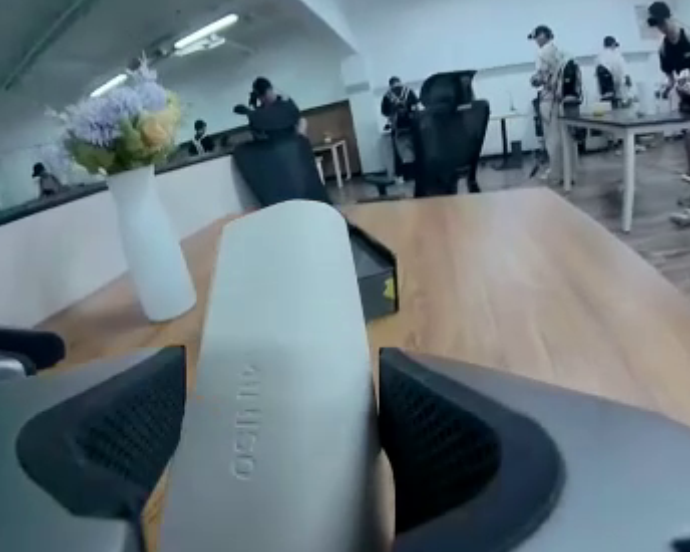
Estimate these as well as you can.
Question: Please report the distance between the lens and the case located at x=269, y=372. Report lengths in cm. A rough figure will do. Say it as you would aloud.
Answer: nine centimetres

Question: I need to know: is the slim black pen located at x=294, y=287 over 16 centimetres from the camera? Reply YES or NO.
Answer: not in this picture

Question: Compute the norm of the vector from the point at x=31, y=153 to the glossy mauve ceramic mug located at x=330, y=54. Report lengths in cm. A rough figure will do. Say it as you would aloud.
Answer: not in this picture

